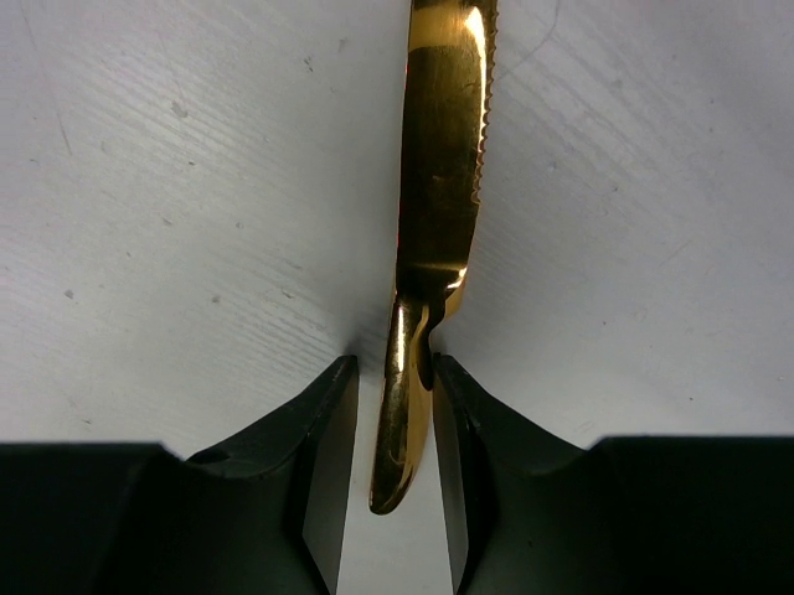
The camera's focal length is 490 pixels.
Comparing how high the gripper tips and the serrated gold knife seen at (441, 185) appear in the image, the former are lower.
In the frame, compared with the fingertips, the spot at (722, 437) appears lower.
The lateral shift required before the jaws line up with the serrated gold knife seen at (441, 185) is 1.1 centimetres right.
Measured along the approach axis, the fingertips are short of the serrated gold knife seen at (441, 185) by 0.7 centimetres.
